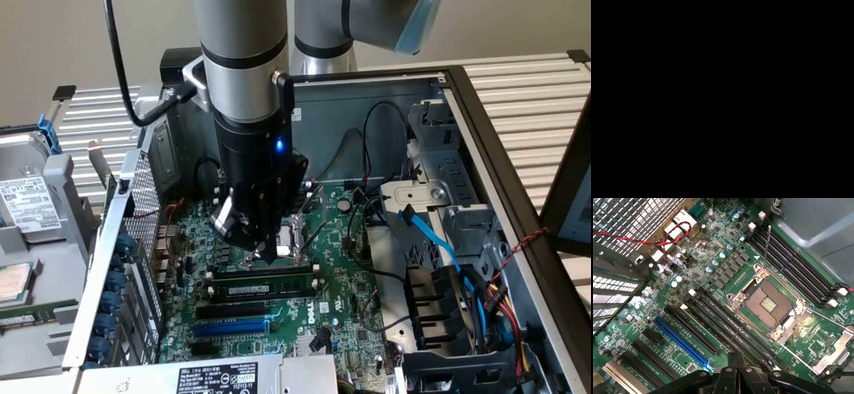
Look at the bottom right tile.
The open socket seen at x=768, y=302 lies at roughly 224 millimetres from the camera.
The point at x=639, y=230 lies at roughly 162 millimetres from the camera.
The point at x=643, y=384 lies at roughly 211 millimetres from the camera.
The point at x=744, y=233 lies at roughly 222 millimetres from the camera.
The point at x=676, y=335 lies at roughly 206 millimetres from the camera.
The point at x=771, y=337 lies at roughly 219 millimetres from the camera.
